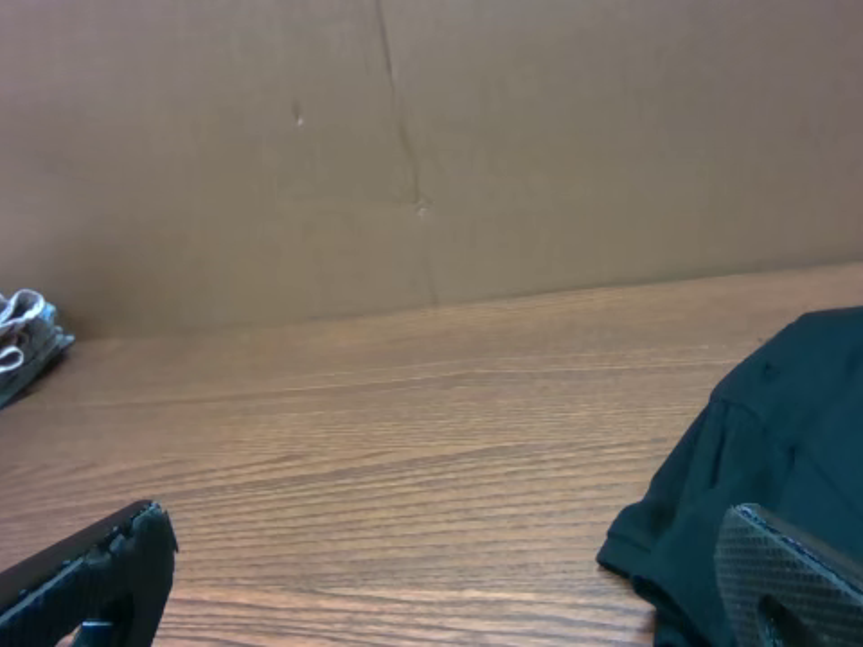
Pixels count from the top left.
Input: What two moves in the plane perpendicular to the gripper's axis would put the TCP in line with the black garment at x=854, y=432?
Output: right by 8.9 inches, down by 4.7 inches
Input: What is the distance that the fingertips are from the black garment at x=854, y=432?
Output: 12.7 inches
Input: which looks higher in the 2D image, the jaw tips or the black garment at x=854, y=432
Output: the black garment at x=854, y=432
